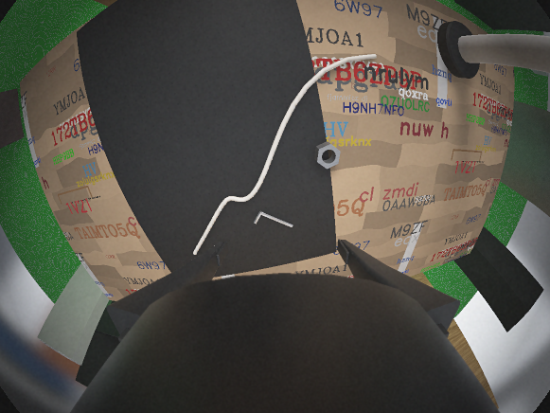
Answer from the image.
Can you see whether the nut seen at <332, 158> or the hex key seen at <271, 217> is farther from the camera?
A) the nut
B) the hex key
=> B
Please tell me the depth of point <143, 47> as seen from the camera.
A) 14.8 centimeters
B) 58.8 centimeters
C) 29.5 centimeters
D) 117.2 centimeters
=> A
